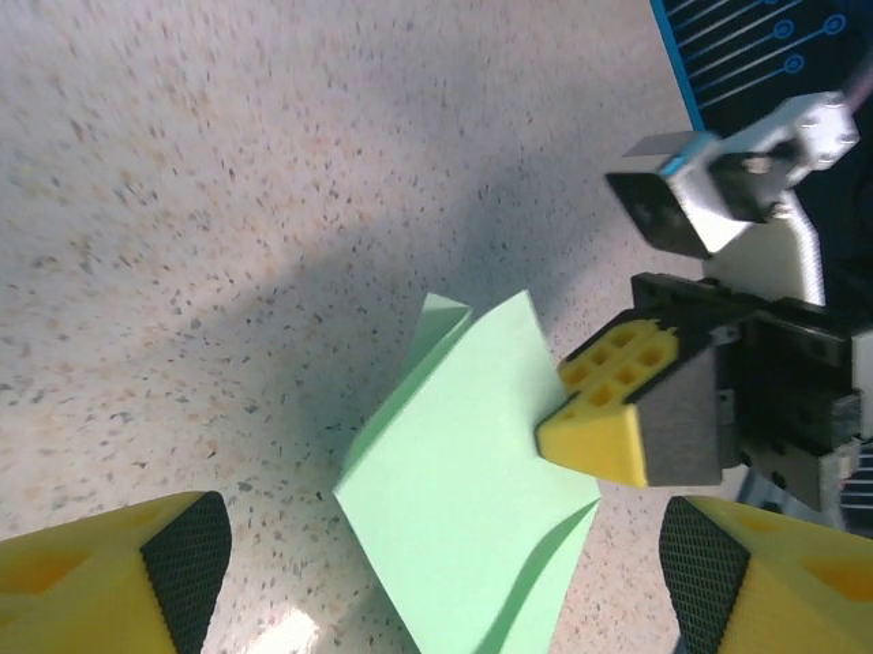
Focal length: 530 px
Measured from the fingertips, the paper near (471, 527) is 0.092 meters away.
